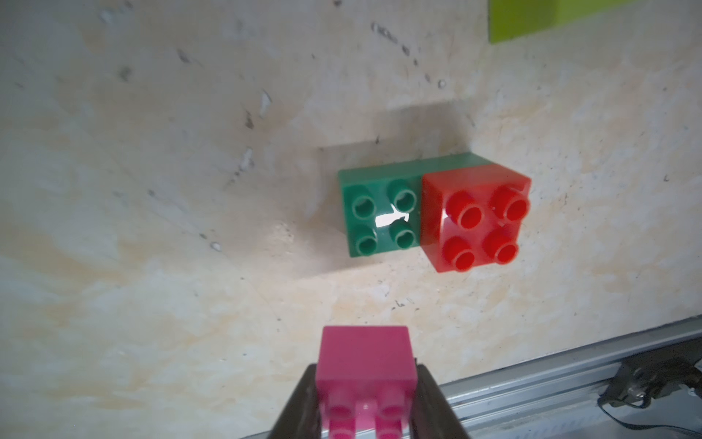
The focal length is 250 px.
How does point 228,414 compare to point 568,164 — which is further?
point 228,414

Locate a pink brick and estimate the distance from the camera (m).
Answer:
(364, 356), 0.082 m

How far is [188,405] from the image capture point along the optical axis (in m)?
0.164

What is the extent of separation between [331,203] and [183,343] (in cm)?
11.5

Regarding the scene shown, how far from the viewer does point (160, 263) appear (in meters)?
0.114

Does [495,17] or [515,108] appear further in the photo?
[515,108]

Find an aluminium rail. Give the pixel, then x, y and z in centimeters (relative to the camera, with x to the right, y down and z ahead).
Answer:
(569, 380), at (19.5, 12.8, 22.7)

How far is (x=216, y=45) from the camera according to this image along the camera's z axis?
0.081 m

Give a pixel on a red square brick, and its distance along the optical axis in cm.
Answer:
(479, 220), 8.1 cm

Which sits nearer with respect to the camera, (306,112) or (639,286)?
(306,112)

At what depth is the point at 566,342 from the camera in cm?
20.0

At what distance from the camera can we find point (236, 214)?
0.355 ft

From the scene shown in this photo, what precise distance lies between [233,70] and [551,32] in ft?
0.387

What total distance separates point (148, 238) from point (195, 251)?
0.061 ft

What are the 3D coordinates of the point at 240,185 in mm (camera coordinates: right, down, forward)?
(-50, -18, 103)

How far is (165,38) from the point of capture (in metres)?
0.078

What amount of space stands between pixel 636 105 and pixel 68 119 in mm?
229

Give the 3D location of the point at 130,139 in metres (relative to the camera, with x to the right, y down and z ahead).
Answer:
(-0.084, -0.032, 0.089)

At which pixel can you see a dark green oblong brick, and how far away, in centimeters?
[380, 213], 9.8 centimeters

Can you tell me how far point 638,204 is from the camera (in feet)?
0.462

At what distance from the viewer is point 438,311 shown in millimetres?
158
